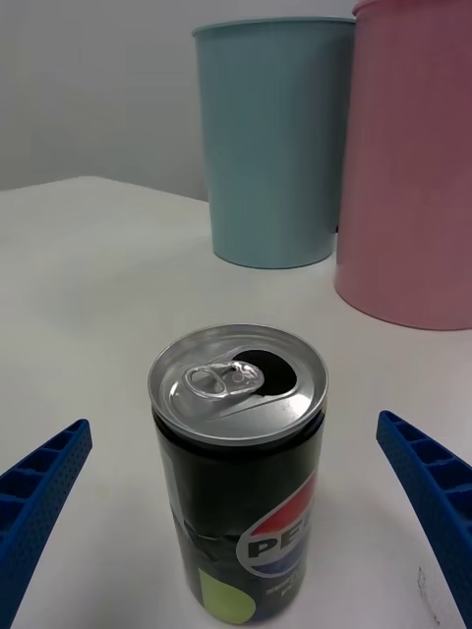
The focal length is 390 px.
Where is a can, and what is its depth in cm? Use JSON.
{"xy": [239, 472], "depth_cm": 9.8}
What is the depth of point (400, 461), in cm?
12.8
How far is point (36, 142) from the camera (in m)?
1.15
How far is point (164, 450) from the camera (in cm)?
10.9
